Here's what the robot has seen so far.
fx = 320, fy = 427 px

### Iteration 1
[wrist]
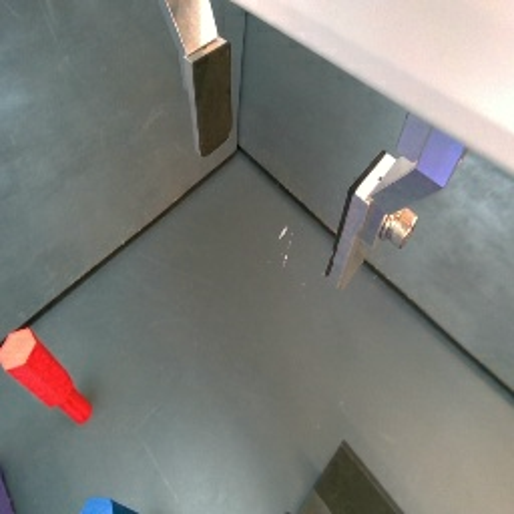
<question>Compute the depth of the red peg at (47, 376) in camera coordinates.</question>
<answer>Approx. 216 millimeters.</answer>
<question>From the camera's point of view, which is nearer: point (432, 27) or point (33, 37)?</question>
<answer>Point (432, 27).</answer>

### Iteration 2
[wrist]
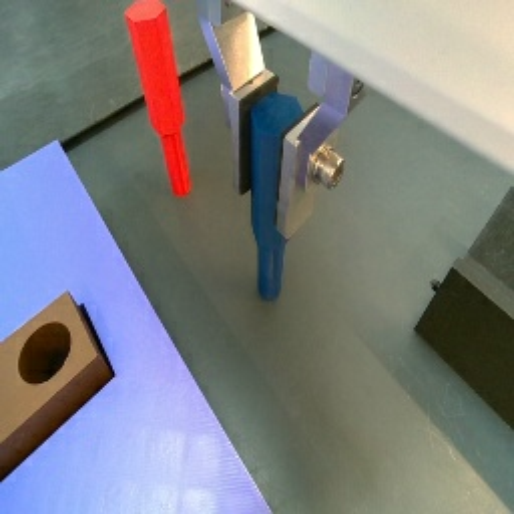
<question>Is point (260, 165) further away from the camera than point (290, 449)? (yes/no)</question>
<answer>No.</answer>
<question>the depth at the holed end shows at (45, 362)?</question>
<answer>Approx. 130 millimeters.</answer>
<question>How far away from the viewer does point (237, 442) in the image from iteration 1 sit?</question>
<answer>Approx. 269 millimeters.</answer>
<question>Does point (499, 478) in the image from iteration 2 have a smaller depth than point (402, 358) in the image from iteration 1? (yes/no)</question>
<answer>Yes.</answer>
